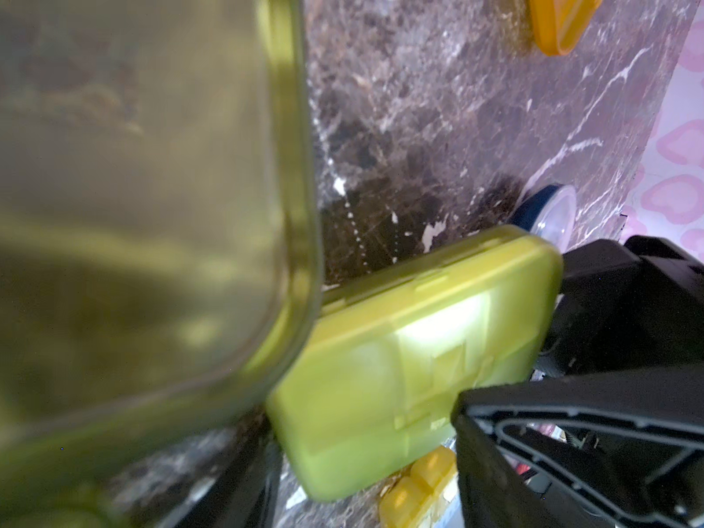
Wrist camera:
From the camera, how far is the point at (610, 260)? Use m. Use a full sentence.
The point at (610, 260) appears at a camera distance of 0.11 meters.
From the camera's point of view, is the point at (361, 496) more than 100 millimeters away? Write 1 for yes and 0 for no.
1
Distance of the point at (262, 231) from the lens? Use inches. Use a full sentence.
The point at (262, 231) has a depth from the camera of 3 inches.
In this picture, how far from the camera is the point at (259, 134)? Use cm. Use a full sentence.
In this image, the depth of the point at (259, 134) is roughly 6 centimeters.
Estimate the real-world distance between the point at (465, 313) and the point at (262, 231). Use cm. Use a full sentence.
As the crow flies, the point at (465, 313) to the point at (262, 231) is 6 centimeters.
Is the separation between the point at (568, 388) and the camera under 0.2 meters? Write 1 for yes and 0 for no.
1
